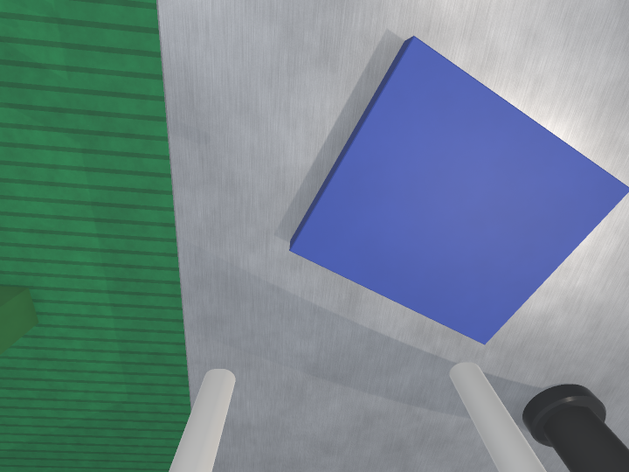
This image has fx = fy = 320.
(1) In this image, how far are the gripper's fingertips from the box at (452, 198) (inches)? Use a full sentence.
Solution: Measured from the fingertips, the box at (452, 198) is 8.1 in away.
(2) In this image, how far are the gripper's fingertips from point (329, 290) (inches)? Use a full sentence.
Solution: Measured from the fingertips, point (329, 290) is 8.7 in away.
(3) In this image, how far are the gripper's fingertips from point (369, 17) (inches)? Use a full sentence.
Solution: Measured from the fingertips, point (369, 17) is 9.8 in away.
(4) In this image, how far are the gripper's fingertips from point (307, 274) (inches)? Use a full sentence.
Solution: Measured from the fingertips, point (307, 274) is 8.4 in away.
